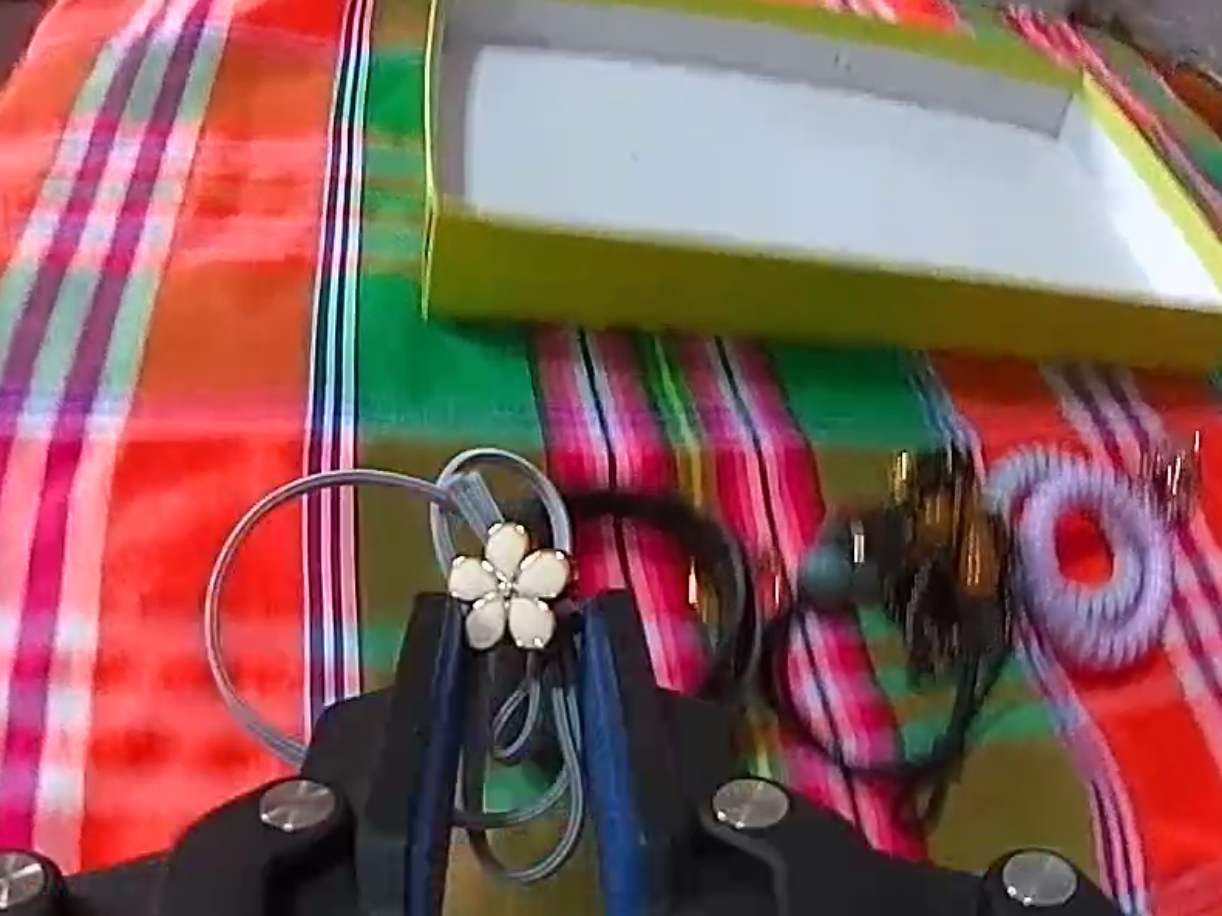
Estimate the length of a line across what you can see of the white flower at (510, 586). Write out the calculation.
Real size: about 1.6 cm
Edge pixels: (448, 586), (564, 586)
Size in the image = 564 - 448 = 116 px
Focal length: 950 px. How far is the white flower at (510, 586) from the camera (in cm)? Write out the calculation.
Distance from the camera = focal length * real size / size in the image = 950 * 1.6 / 116 = 13.1 cm
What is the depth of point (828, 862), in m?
0.067
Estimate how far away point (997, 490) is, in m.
0.215
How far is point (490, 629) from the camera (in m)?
0.122
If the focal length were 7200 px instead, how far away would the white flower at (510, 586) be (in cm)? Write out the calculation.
Distance from the camera = focal length * real size / size in the image = 7200 * 1.6 / 116 = 99.3 cm
